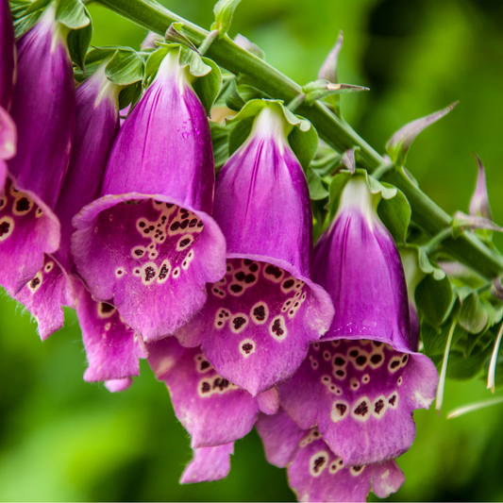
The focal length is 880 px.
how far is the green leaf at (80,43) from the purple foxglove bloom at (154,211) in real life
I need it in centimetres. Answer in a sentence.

The real-world distance between the purple foxglove bloom at (154,211) and the green leaf at (80,43) is approximately 3.1 centimetres.

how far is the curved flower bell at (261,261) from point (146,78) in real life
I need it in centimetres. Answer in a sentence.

The real-world distance between point (146,78) and the curved flower bell at (261,261) is approximately 3.7 centimetres.

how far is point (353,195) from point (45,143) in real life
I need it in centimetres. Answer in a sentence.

The real-world distance between point (45,143) and point (353,195) is approximately 5.8 centimetres.

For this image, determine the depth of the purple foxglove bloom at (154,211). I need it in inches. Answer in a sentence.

From the viewpoint of this photo, the purple foxglove bloom at (154,211) is 5.8 inches away.

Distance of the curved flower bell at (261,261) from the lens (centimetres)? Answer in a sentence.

Along the camera's viewing axis, the curved flower bell at (261,261) is 14.9 centimetres out.

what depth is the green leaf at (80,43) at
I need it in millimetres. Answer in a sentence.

The green leaf at (80,43) is at a depth of 147 millimetres.

